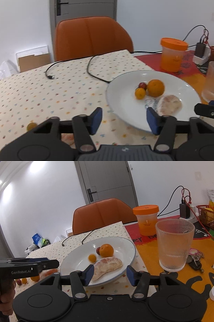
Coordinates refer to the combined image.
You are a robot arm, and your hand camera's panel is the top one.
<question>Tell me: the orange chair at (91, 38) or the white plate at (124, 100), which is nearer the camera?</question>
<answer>white plate</answer>
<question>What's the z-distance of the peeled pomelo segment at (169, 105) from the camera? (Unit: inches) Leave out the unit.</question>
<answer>10.2</answer>
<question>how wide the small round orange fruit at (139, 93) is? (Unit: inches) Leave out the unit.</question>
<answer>1.0</answer>
